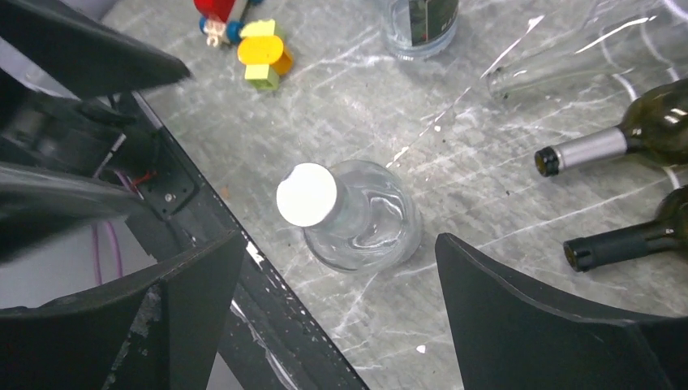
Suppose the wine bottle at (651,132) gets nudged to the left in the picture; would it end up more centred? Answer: yes
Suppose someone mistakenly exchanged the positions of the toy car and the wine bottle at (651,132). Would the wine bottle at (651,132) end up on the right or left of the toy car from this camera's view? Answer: left
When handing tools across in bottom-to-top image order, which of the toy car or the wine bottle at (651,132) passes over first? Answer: the wine bottle
